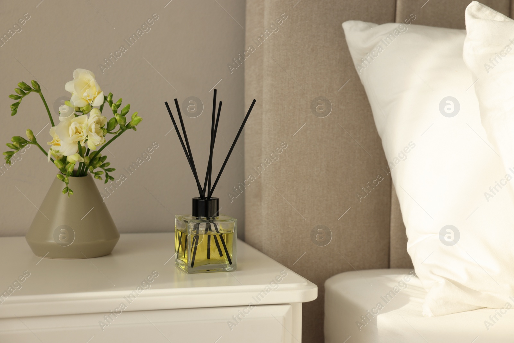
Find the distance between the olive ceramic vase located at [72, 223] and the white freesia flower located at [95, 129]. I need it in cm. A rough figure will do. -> That's roughly 11 centimetres.
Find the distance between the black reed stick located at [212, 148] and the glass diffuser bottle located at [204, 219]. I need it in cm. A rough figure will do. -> That's roughly 8 centimetres.
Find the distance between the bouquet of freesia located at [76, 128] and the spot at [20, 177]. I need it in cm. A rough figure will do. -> That's roughly 23 centimetres.
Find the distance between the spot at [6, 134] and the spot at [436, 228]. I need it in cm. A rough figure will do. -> That's roughly 58 centimetres.
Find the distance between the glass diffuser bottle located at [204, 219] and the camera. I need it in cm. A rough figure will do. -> Estimated at 64 centimetres.
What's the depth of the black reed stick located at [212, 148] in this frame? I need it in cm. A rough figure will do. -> Looks like 66 centimetres.
